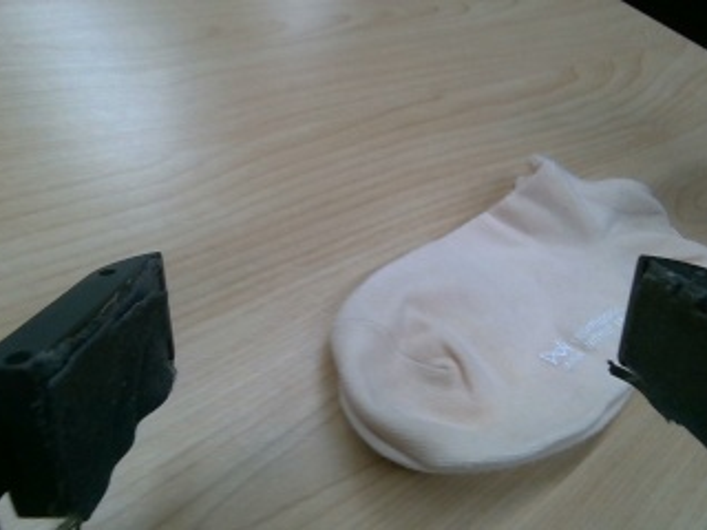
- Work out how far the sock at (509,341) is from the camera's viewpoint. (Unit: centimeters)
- 15.8 centimeters
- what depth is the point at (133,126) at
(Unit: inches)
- 7.7 inches
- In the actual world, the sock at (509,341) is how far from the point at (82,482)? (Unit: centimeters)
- 12.9 centimeters
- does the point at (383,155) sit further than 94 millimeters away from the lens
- yep
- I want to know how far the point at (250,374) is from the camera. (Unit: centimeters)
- 13.7 centimeters
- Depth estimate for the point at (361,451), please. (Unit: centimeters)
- 13.0 centimeters
